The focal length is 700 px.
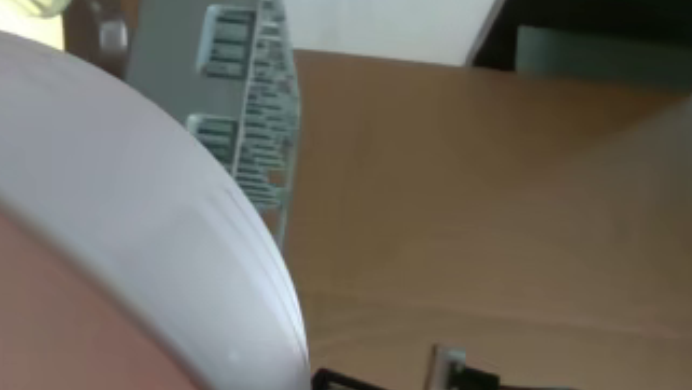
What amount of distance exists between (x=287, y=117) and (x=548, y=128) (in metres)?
0.465

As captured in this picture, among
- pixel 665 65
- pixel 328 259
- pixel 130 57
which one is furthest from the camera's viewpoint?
pixel 665 65

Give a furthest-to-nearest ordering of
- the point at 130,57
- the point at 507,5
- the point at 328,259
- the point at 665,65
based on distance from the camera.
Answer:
the point at 665,65 → the point at 328,259 → the point at 507,5 → the point at 130,57

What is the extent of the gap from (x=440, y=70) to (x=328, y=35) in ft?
0.672

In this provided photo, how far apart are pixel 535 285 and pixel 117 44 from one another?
838 millimetres

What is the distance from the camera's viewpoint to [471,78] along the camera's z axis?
120.3cm

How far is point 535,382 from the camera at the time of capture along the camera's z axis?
3.720ft

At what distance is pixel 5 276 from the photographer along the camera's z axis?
132 millimetres

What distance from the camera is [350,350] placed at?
3.695 feet

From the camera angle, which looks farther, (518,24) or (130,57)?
(518,24)

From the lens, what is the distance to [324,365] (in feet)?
3.671

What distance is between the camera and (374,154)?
117.4cm

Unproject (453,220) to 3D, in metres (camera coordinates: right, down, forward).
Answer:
(0.174, 0.042, 1.165)

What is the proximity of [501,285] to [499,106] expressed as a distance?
298mm

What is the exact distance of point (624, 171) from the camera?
3.903 ft

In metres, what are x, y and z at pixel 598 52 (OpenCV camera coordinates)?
(0.430, -0.245, 1.225)

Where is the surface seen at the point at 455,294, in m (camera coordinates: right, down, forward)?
(0.174, 0.159, 1.149)

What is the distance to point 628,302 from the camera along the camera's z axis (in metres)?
1.157

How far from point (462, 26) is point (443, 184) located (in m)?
0.256

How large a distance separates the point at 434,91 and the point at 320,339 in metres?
0.454

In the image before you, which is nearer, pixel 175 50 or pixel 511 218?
pixel 175 50

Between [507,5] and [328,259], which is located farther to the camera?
[328,259]

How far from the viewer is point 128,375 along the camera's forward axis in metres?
0.144
